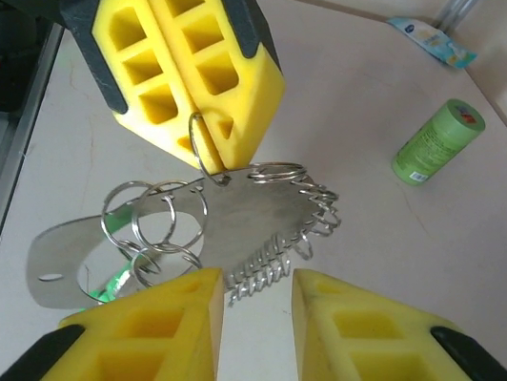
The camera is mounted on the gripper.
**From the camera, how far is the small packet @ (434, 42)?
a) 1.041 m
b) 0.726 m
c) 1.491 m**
b) 0.726 m

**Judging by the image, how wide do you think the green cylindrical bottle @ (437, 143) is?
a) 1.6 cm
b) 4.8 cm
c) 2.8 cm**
b) 4.8 cm

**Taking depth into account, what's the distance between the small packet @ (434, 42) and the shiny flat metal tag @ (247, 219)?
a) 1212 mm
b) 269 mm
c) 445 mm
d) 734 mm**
d) 734 mm

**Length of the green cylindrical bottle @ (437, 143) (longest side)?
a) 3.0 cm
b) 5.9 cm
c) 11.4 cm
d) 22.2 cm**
c) 11.4 cm

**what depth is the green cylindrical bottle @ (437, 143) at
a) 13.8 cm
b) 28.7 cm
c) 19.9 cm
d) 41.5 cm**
d) 41.5 cm

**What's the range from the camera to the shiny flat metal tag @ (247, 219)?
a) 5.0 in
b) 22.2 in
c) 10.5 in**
a) 5.0 in

